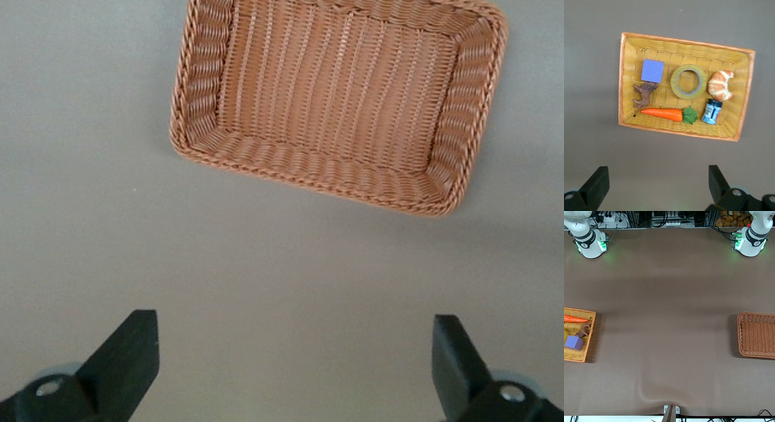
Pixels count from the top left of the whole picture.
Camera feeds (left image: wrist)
What is the distance that the fingertips are from the brown basket at (x=196, y=51)? (in millimeters)
432
